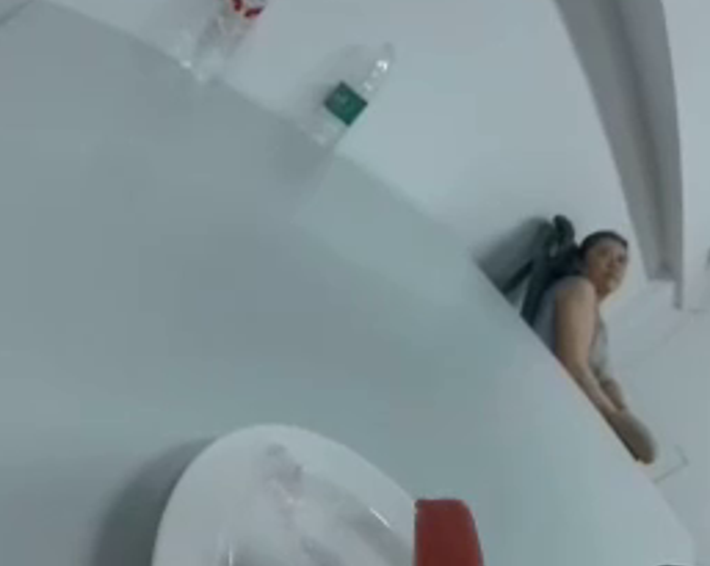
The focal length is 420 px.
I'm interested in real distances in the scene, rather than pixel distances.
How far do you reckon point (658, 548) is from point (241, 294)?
roughly 557 mm
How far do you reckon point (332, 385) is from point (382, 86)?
roughly 812 mm
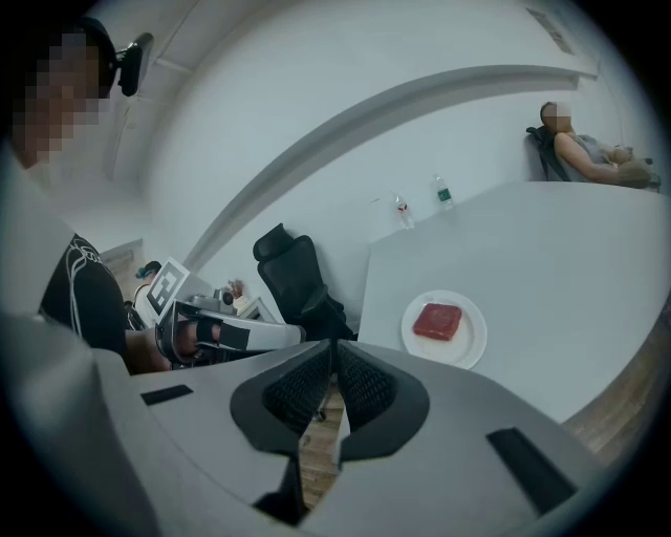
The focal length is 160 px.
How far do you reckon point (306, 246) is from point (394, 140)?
roughly 845 mm
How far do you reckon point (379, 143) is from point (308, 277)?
roughly 939 mm
